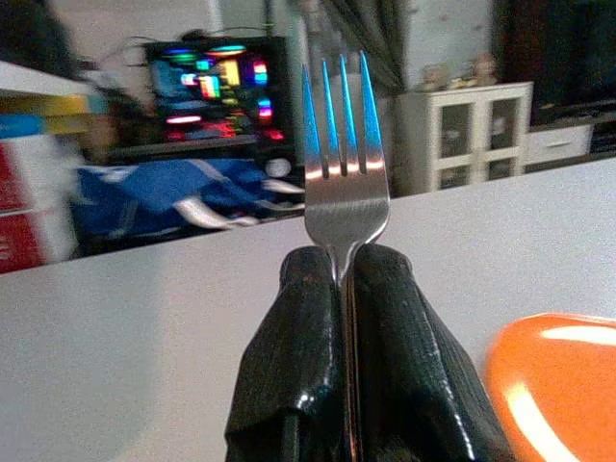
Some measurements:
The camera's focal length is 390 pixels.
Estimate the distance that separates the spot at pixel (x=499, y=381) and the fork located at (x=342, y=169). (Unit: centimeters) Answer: ~25.2 cm
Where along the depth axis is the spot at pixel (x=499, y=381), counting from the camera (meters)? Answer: ~0.294 m
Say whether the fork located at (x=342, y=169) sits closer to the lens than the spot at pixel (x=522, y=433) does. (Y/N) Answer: Y
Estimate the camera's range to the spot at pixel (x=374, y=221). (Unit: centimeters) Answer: ~11.4 cm
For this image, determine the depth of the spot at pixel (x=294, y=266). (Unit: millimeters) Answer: ~89 mm
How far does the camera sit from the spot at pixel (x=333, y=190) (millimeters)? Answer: ~122 mm
